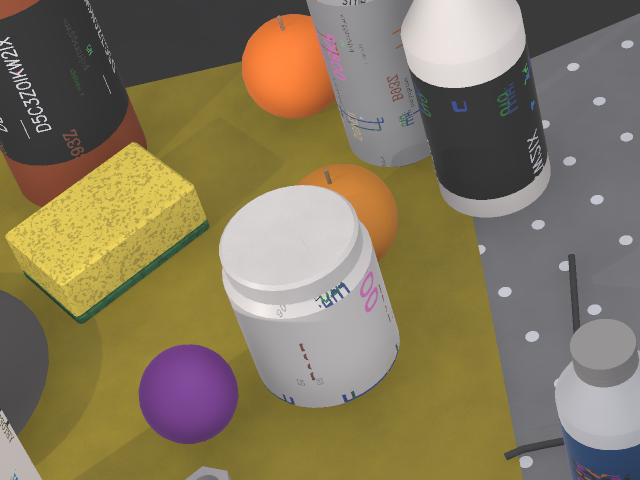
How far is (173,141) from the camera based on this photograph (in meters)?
1.141

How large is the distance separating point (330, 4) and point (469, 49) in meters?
0.090

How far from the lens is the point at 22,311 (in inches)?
40.68

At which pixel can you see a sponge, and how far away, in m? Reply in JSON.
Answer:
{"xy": [108, 231], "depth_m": 1.040}

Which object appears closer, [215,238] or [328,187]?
[328,187]

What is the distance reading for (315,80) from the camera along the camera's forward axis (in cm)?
108.8

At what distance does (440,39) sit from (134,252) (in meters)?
0.232

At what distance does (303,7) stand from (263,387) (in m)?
1.433

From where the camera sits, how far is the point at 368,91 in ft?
3.367

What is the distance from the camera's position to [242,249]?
914mm

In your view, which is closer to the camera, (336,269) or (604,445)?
(604,445)

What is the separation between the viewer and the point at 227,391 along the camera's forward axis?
938mm

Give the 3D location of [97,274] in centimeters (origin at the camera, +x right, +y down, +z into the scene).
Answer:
(-13.0, 2.0, 103.4)

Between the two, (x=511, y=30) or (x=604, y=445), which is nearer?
(x=604, y=445)

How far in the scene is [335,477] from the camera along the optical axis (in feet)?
3.040

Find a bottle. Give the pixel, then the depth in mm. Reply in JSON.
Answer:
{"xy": [601, 402], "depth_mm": 807}

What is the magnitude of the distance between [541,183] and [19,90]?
1.027 ft

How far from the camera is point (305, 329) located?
0.907m

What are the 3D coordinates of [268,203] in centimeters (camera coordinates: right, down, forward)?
(-2.7, -1.9, 93.3)
